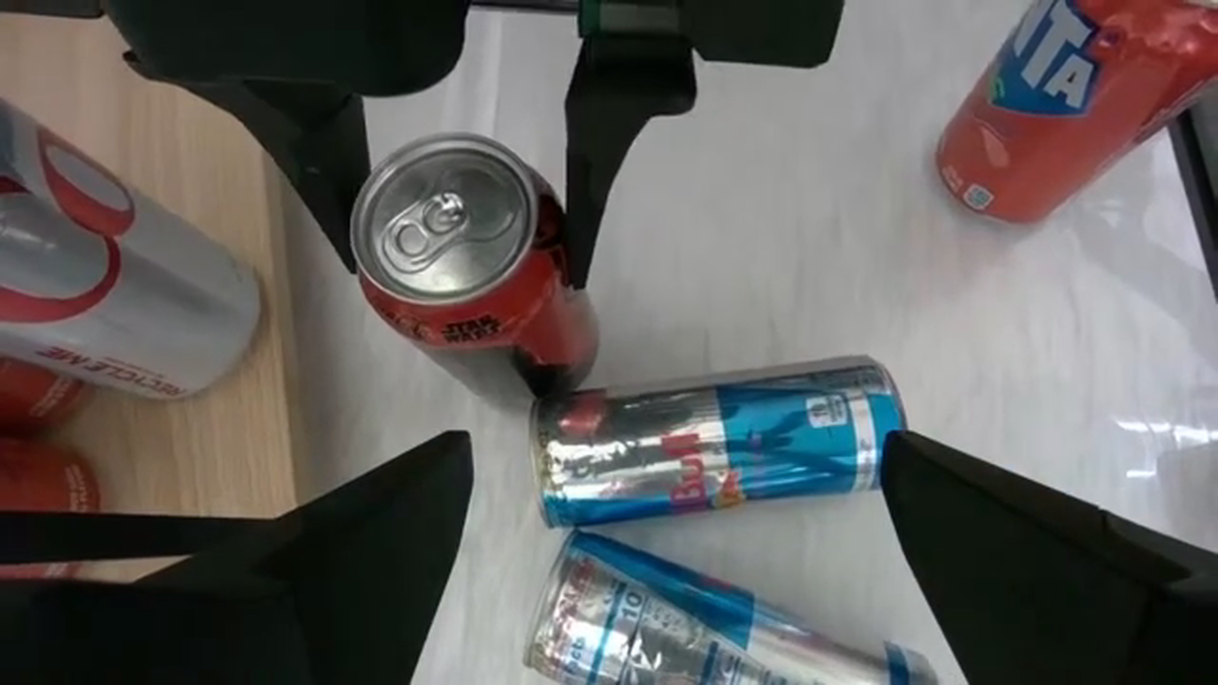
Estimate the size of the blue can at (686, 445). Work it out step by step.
Physical size ≈ 13.3 cm
Edges: (535, 464), (903, 418)
Apparent size = √((903 − 535)² + (464 − 418)²) = 371 px
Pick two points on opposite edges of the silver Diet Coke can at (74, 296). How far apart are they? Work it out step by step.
Physical size ≈ 5.7 cm
Edges: (31, 361), (142, 196)
Apparent size = √((142 − 31)² + (361 − 196)²) = 199 px
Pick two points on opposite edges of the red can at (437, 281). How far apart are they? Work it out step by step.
Physical size ≈ 5.7 cm
Edges: (370, 302), (562, 245)
Apparent size = √((562 − 370)² + (302 − 245)²) = 200 px
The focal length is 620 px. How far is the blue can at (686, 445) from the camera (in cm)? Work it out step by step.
Distance from the camera = focal length × physical size / apparent size = 620 × 13.3 / 371 = 22.2 cm
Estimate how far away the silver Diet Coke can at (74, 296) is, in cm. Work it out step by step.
Distance from the camera = focal length × physical size / apparent size = 620 × 5.7 / 199 = 17.8 cm
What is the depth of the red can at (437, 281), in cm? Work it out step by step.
Distance from the camera = focal length × physical size / apparent size = 620 × 5.7 / 200 = 17.7 cm
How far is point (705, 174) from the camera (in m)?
0.310
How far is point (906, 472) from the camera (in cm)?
9.8
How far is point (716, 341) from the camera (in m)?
0.283
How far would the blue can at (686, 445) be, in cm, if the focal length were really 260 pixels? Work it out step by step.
Distance from the camera = focal length × physical size / apparent size = 260 × 13.3 / 371 = 9.3 cm
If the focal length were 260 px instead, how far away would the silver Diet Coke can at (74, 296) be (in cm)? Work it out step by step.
Distance from the camera = focal length × physical size / apparent size = 260 × 5.7 / 199 = 7.4 cm
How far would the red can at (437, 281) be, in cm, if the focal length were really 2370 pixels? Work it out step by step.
Distance from the camera = focal length × physical size / apparent size = 2370 × 5.7 / 200 = 67.5 cm
